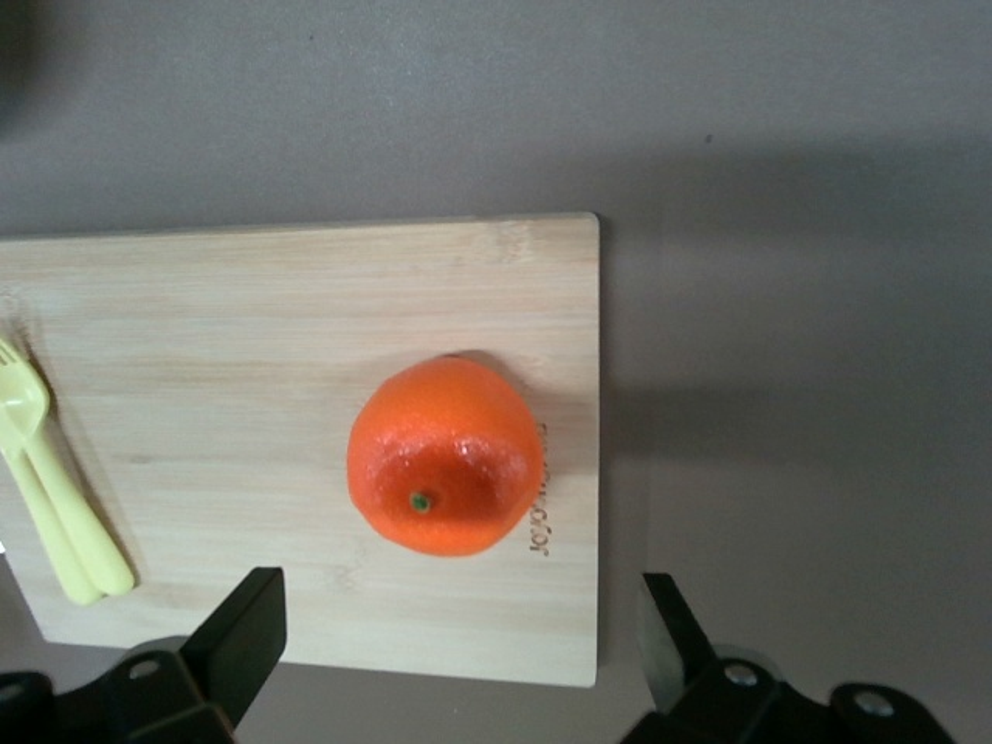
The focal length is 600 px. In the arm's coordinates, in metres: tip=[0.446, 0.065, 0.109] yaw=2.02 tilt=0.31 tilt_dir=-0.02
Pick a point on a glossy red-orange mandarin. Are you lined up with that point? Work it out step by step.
Glossy red-orange mandarin: pixel (448, 454)
Where the gripper would land: (492, 503)
Error right in the image ≈ -0.014 m
Error up in the image ≈ 0.019 m
Image right, in the arm's axes = (cos(yaw), sin(yaw)) = (cos(2.02), sin(2.02)) = (-0.434, 0.901)
Image up, in the arm's axes = (-sin(yaw), cos(yaw)) = (-0.901, -0.434)
Move = error right × image right + error up × image up = -0.014 × (-0.434, 0.901) + 0.019 × (-0.901, -0.434) = (-0.011, -0.021) m
New position = tip + move = (0.446, 0.065) + (-0.011, -0.021) = (0.435, 0.044) m
Distance to move = √((-0.011)² + (-0.021)²) = 0.024 m
Lined up (within 0.02 m)? 0.024 ≥ 0.02, so no
